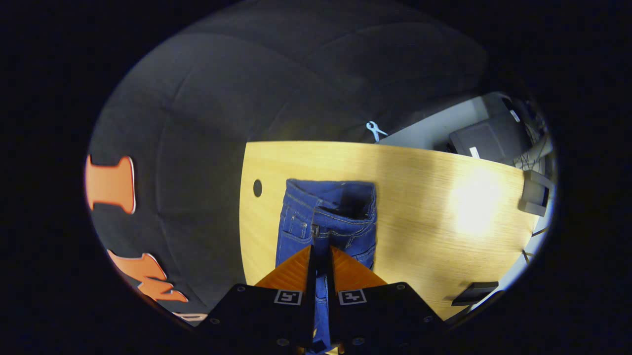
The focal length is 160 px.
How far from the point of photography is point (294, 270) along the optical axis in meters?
0.10

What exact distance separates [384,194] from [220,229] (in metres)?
0.56

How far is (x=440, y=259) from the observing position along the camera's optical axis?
0.14 m

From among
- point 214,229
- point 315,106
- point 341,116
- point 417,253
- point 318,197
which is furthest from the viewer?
point 341,116

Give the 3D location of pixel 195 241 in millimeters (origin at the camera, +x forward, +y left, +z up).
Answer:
(396, 422, -239)

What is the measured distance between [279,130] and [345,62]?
393 mm

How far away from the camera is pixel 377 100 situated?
0.62 m

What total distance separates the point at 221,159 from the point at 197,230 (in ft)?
0.96

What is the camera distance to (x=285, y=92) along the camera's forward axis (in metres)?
0.45

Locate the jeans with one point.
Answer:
(328,217)

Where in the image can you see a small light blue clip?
(376,130)

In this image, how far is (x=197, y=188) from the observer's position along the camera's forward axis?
401mm

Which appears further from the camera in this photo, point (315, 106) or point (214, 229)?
point (315, 106)

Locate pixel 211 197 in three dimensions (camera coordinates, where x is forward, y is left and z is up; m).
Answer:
(0.445, 0.353, -0.063)

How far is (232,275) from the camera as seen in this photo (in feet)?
1.71

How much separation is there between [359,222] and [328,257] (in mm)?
81

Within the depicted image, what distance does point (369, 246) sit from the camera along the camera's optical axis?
202 millimetres

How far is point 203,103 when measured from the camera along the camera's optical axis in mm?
340

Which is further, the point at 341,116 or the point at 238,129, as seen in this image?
the point at 341,116
